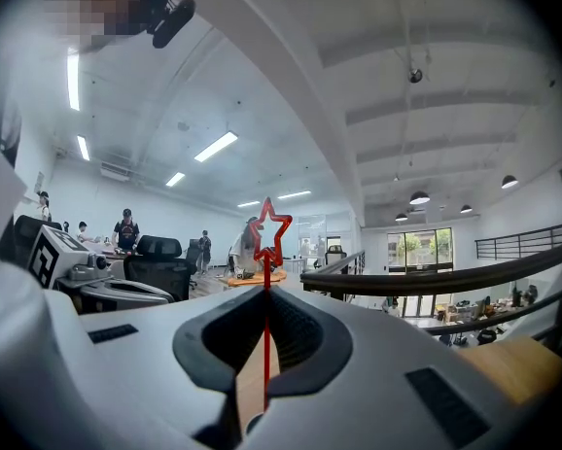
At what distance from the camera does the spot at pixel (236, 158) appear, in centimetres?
425.8 centimetres
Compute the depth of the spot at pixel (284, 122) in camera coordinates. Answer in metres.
2.881 metres
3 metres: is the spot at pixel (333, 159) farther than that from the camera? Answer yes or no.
No
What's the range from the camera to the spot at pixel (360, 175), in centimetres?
480.6 centimetres
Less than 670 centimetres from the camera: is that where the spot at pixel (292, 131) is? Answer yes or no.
Yes
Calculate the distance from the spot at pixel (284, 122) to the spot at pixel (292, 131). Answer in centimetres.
35.1 centimetres
